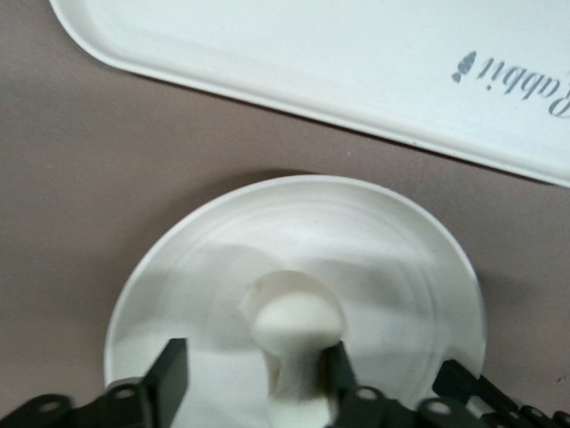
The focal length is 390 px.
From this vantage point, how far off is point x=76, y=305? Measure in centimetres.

20

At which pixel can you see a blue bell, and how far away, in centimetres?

not found

